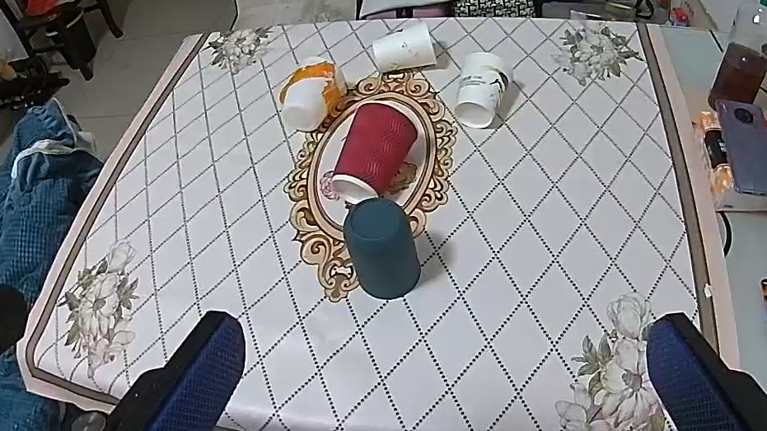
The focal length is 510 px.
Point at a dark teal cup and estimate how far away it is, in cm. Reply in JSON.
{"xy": [381, 249], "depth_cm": 48.4}
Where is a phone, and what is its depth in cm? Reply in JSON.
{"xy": [749, 150], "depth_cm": 57.7}
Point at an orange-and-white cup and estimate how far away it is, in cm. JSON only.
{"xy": [308, 94], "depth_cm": 68.9}
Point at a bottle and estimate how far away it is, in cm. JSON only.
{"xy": [749, 51], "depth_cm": 63.1}
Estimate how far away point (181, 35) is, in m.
2.331
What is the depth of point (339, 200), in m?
0.642
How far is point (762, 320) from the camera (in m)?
0.494
